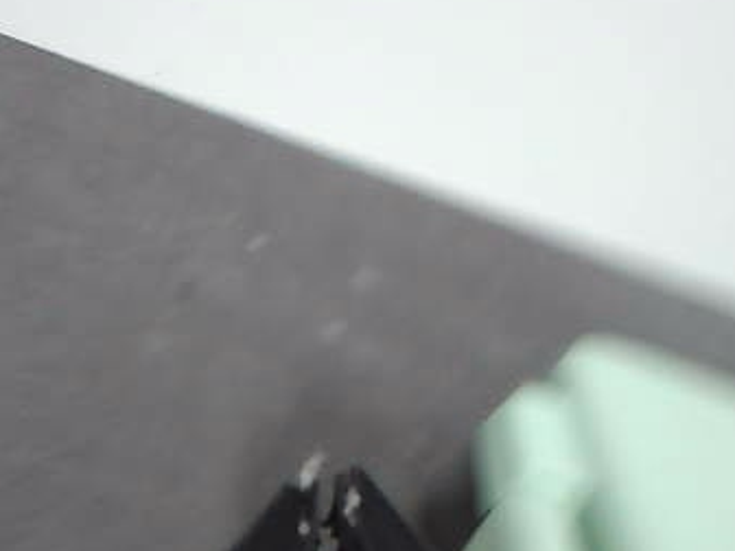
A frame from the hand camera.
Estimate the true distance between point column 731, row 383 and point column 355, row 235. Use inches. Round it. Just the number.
10
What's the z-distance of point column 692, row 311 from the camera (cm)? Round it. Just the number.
71
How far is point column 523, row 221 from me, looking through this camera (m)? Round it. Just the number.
0.75
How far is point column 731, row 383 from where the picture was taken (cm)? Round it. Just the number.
62
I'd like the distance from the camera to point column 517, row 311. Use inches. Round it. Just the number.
23
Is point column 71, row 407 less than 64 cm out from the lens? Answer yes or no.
yes
